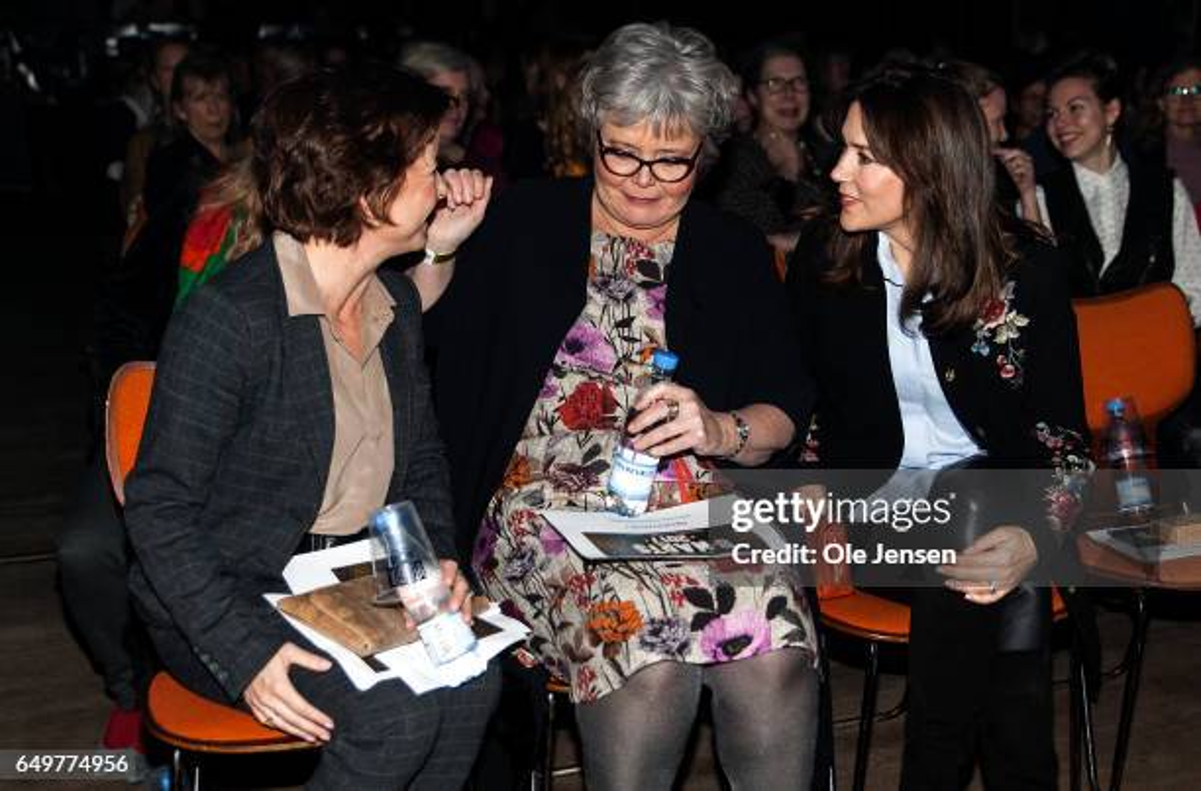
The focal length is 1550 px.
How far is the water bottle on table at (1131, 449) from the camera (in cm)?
316.4
